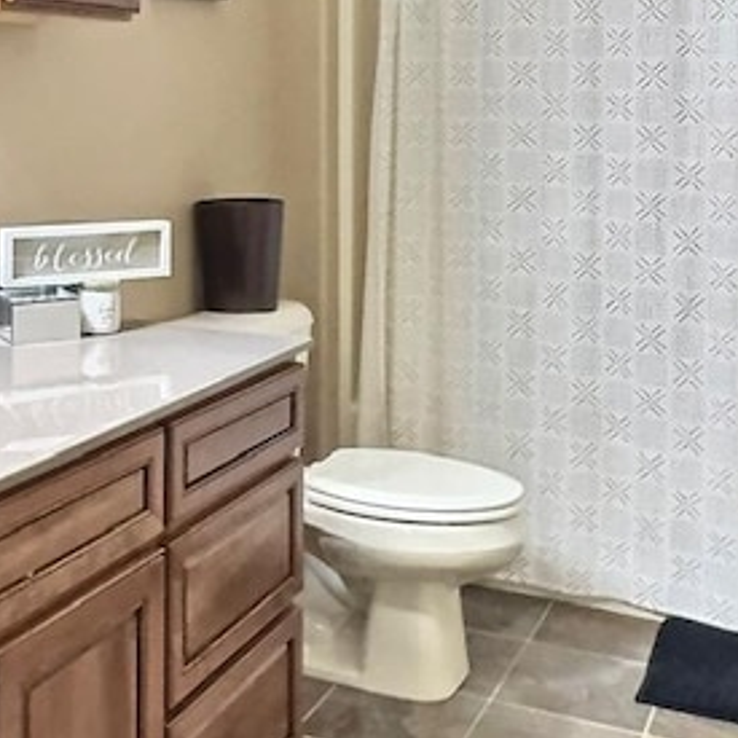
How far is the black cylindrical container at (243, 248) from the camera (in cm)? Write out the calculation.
Edges: (238, 196), (238, 314)
Physical span ≈ 25.0 cm
Apparent span = 314 − 196 = 118 px
Focal length ≈ 1280 px
Distance = focal length × physical span / apparent span = 1280 × 25.0 / 118 = 271.2 cm
